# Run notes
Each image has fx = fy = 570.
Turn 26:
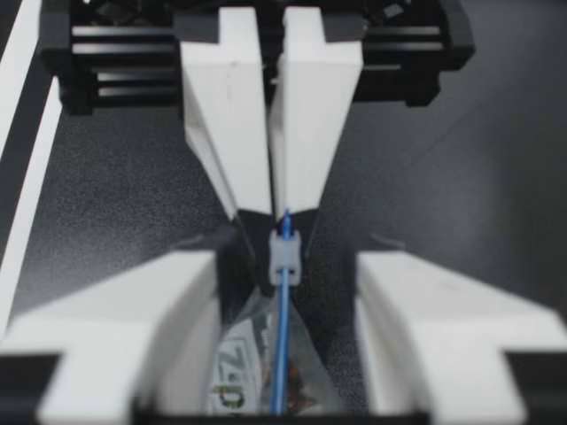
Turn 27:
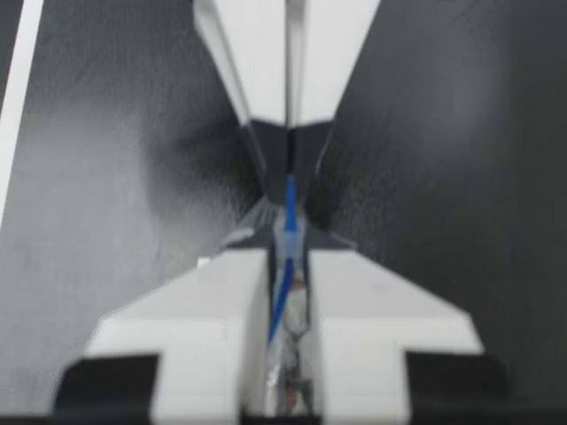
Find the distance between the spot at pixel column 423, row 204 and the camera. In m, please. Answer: 0.307
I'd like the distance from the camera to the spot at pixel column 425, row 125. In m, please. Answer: 0.320
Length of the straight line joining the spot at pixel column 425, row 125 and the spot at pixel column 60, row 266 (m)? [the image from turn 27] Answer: 0.209
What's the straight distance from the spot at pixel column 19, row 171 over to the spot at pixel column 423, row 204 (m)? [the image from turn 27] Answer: 0.211
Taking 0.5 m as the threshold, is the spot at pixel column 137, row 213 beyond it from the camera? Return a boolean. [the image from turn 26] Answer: false
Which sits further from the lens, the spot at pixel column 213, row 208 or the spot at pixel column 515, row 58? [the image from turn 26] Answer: spot at pixel column 515, row 58
